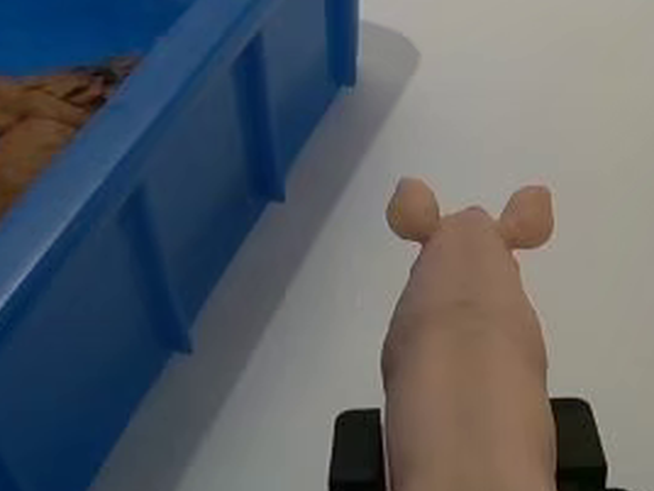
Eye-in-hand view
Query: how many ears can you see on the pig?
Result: two
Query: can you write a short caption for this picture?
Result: a pink toy pig held in a black gripper beside a blue plastic bin.
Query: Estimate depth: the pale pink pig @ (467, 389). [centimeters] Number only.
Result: 15.0
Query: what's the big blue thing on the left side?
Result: a plastic bin
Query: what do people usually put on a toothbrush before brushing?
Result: toothpaste
